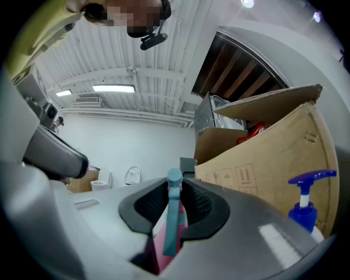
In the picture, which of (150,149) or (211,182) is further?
(150,149)

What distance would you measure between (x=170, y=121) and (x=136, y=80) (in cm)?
156.6

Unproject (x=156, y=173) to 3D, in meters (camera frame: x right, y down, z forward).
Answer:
(-0.542, 1.026, 2.215)

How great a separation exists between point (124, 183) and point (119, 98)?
2.54 m

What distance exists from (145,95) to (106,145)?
2.01m

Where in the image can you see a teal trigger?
(174, 216)

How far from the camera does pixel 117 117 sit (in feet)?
8.22

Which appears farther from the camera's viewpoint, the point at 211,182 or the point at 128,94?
the point at 128,94

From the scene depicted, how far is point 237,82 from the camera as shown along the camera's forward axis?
1.08 m

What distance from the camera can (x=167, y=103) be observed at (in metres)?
2.35

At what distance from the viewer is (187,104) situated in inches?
85.61

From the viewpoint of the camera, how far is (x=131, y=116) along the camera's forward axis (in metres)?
2.54

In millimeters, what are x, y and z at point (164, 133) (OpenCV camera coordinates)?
(-358, -152, 2716)

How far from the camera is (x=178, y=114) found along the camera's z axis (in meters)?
2.32

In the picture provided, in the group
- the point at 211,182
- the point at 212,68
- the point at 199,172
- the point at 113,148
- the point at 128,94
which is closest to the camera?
the point at 211,182

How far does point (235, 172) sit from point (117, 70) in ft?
7.83

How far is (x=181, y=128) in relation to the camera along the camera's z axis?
114.41 inches

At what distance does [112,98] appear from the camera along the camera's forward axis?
2141 mm
